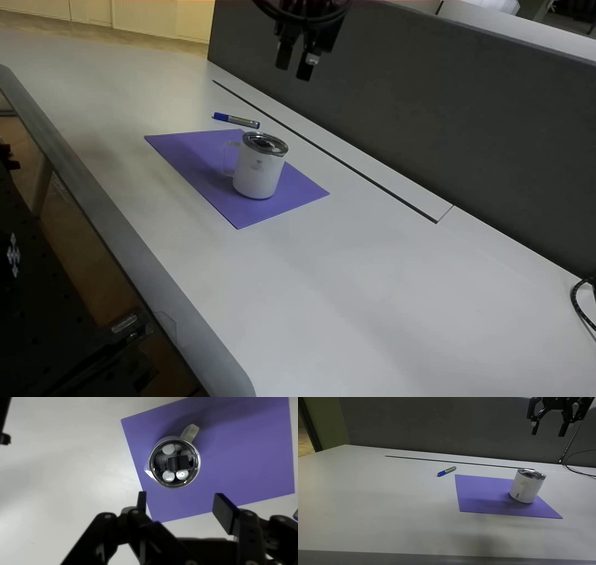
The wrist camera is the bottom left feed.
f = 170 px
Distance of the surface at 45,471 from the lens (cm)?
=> In this image, the depth of the surface at 45,471 is roughly 40.8 centimeters.
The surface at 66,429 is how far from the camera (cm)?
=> Relative to the camera, the surface at 66,429 sits at a depth of 37.5 centimeters.
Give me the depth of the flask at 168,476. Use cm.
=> The camera is separated from the flask at 168,476 by 29.5 centimeters.
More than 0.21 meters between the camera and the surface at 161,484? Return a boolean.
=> true
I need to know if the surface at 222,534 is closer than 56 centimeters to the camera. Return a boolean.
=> true
